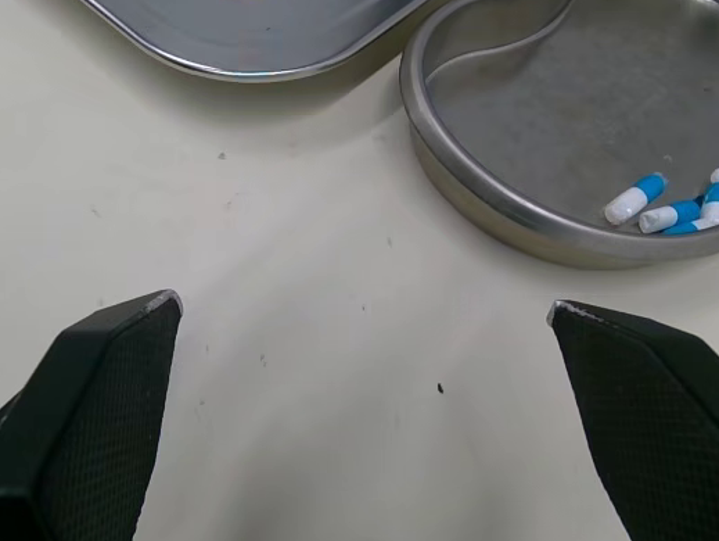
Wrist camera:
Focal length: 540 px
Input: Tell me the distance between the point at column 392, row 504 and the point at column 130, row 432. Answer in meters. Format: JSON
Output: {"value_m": 0.071}
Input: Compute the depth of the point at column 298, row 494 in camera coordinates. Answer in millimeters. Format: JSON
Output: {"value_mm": 122}
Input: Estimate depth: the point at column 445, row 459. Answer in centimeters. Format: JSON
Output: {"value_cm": 13.0}
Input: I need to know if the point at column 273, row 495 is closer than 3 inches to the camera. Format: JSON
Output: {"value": false}
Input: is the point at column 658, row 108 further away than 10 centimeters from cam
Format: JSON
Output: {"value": true}
